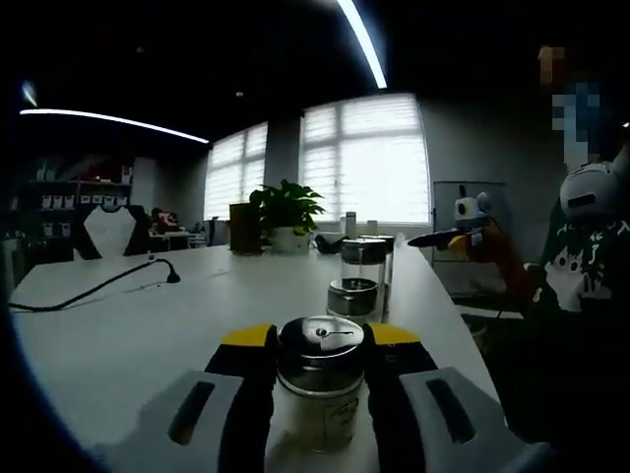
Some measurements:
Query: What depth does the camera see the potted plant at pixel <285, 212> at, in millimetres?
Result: Around 1005 millimetres.
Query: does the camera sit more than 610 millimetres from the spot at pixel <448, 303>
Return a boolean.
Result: False
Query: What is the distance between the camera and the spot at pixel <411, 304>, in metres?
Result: It's 0.33 metres away.
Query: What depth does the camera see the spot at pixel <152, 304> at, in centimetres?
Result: Approximately 26 centimetres.
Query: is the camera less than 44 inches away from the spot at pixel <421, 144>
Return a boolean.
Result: False
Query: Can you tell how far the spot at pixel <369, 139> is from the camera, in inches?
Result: Roughly 97 inches from the viewpoint.
